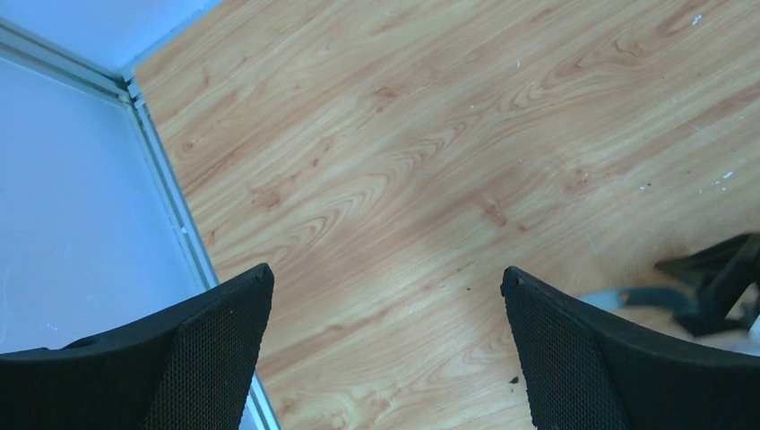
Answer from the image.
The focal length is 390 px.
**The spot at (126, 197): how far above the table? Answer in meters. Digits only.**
0.022

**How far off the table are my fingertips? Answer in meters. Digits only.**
0.265

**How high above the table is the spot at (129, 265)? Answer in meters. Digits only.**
0.051

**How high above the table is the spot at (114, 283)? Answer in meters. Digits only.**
0.076

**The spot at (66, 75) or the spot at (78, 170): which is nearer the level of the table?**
spot at (66, 75)

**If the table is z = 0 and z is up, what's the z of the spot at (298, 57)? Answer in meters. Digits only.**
0.000

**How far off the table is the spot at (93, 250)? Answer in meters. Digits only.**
0.086

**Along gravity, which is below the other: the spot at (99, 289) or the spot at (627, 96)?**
spot at (627, 96)

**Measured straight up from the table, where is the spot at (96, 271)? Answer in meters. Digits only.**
0.090

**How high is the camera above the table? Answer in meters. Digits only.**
0.411

